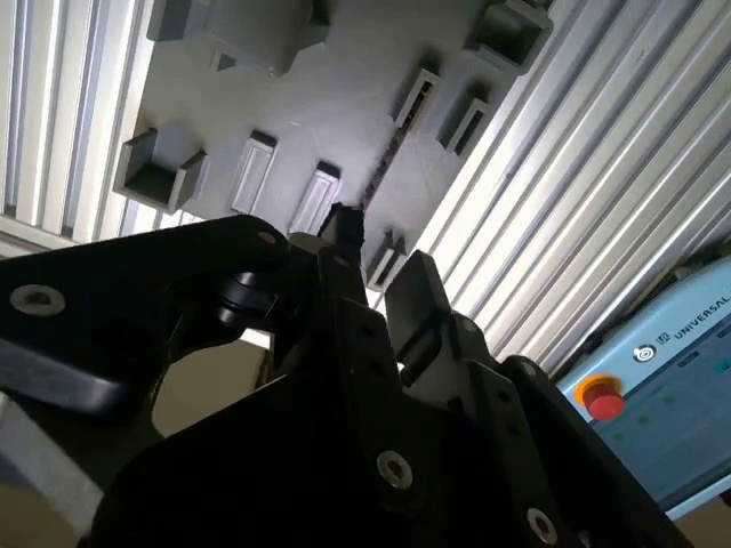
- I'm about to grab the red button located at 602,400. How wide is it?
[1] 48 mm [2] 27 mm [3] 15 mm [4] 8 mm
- 2
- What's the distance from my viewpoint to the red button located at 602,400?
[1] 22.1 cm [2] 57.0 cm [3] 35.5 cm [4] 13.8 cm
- 3
